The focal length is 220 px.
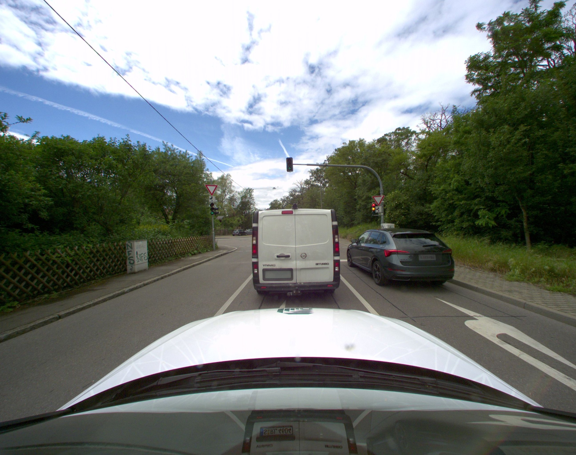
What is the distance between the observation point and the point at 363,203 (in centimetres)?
2343

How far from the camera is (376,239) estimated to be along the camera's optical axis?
608 centimetres

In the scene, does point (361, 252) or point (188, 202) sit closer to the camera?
point (361, 252)

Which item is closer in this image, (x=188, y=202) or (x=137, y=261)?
(x=137, y=261)

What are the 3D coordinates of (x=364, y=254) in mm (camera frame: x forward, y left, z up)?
(6401, -2151, -826)

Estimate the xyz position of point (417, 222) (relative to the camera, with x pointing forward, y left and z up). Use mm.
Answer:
(19600, -11364, 324)

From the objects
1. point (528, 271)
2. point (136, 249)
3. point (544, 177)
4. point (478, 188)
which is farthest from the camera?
point (478, 188)

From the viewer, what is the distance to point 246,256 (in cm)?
1220

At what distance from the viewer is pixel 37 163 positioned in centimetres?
569

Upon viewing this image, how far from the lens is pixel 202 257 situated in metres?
11.5

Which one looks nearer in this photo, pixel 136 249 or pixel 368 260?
pixel 368 260

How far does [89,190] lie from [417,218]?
20035mm

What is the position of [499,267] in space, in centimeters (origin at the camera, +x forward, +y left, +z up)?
(607, -582, -114)

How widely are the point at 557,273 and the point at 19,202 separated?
37.6 feet

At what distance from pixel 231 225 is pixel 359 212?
33.7 meters

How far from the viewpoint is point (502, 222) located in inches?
425

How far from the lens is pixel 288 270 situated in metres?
4.31

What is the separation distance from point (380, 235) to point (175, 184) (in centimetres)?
1425

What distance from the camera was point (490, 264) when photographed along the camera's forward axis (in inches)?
246

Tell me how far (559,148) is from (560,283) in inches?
272

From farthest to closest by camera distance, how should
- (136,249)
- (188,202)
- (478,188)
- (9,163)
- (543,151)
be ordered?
(188,202) → (478,188) → (543,151) → (136,249) → (9,163)

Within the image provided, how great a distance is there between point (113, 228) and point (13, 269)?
14.1 ft

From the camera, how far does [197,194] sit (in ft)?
56.9
